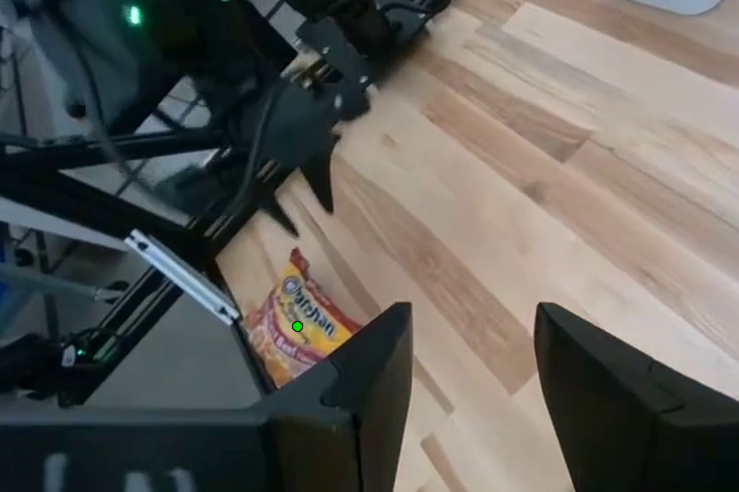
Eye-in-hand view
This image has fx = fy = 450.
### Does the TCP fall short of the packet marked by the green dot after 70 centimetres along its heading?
No

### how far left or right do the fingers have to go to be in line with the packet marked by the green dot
Left 14.5 centimetres

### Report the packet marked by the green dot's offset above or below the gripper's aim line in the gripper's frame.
Down 16.9 centimetres

